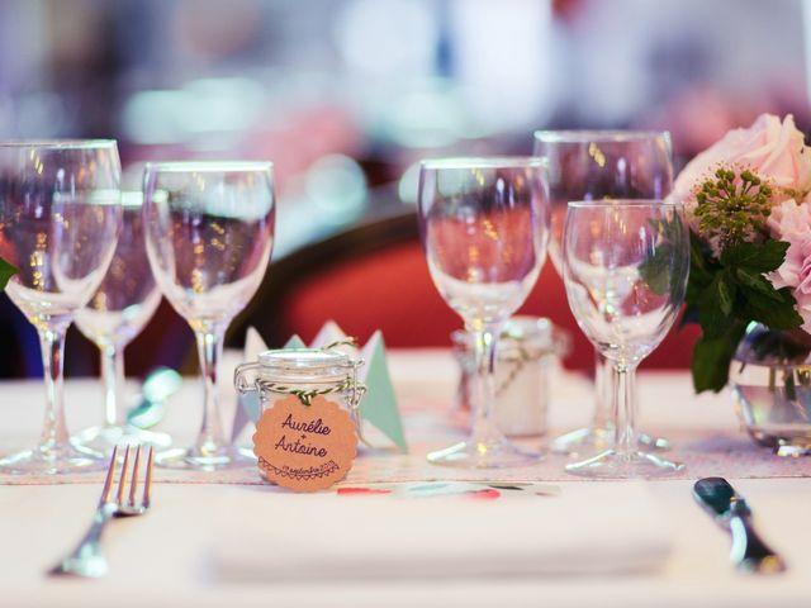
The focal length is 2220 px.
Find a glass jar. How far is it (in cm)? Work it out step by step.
Pixel: (304, 379)
Endpoints: (236, 370), (365, 386)
Span in the image = √((365 − 236)² + (386 − 370)²) = 130 px
Real span ≈ 6.7 cm
Depth = focal length × real span / span in the image = 2220 × 6.7 / 130 = 114.4 cm
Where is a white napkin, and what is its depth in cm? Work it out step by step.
Pixel: (437, 536)
Endpoints: (213, 540), (665, 532)
Span in the image = √((665 − 213)² + (540 − 532)²) = 452 px
Real span ≈ 19.7 cm
Depth = focal length × real span / span in the image = 2220 × 19.7 / 452 = 96.8 cm
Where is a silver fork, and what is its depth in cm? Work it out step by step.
Pixel: (107, 512)
Endpoints: (74, 575), (150, 447)
Span in the image = √((150 − 74)² + (575 − 447)²) = 149 px
Real span ≈ 6.7 cm
Depth = focal length × real span / span in the image = 2220 × 6.7 / 149 = 99.8 cm
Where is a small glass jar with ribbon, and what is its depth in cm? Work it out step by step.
Pixel: (304, 414)
Endpoints: (298, 348), (312, 489)
Span in the image = √((312 − 298)² + (489 − 348)²) = 142 px
Real span ≈ 7.2 cm
Depth = focal length × real span / span in the image = 2220 × 7.2 / 142 = 112.6 cm
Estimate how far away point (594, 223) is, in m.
1.125
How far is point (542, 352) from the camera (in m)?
1.336
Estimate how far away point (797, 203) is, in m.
1.193
